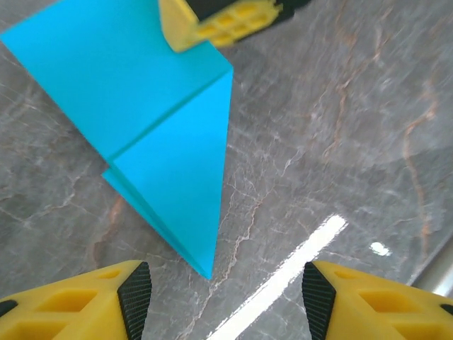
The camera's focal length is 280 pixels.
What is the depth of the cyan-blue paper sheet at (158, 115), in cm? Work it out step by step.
Actual size ≈ 8.8 cm
Opposite edges: (103, 157), (229, 63)
Size in the image = √((229 - 103)² + (157 - 63)²) = 157 px
Depth = focal length × actual size / size in the image = 280 × 8.8 / 157 = 15.7 cm
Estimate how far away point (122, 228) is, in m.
0.179
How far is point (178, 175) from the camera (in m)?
0.158
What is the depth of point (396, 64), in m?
0.235
